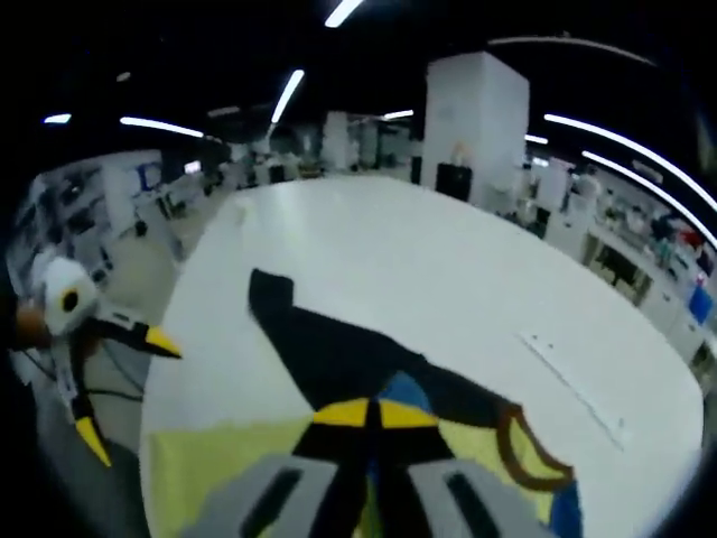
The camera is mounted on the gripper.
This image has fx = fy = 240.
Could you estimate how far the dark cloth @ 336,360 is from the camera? 0.284 m
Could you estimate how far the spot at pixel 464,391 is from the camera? 0.246 m
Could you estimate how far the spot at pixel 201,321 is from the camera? 0.324 m
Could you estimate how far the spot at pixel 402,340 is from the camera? 0.322 m
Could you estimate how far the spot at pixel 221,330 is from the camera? 0.313 m
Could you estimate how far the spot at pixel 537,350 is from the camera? 0.299 m
